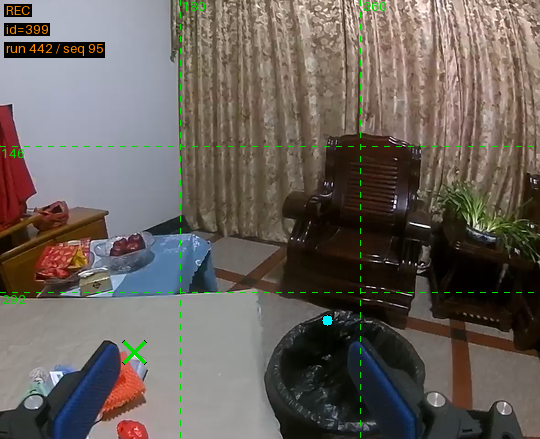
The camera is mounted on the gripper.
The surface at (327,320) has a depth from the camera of 2 feet.
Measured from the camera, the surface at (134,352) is 2 feet away.
